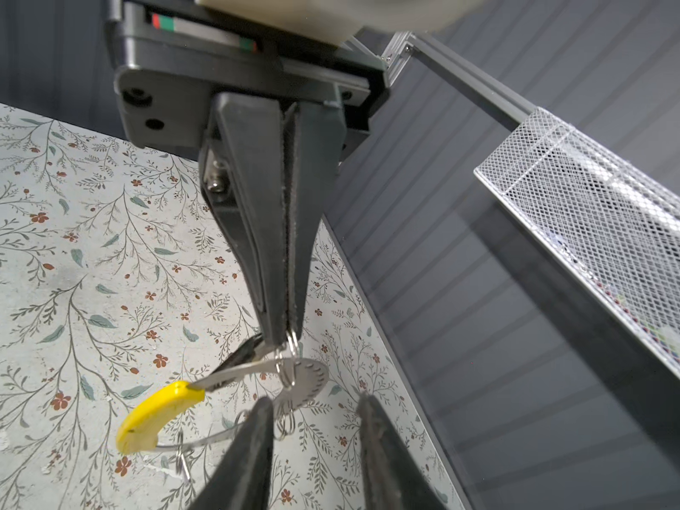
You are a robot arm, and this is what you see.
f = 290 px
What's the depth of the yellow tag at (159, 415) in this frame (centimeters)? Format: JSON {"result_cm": 11.3}
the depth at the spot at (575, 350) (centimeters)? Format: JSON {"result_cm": 44.7}
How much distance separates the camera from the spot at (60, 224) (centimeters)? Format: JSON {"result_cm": 37.4}
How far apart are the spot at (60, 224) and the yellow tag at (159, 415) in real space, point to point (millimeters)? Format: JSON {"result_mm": 427}
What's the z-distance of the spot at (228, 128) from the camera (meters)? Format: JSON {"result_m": 0.084}
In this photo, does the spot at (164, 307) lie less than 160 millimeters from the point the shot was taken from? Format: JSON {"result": false}
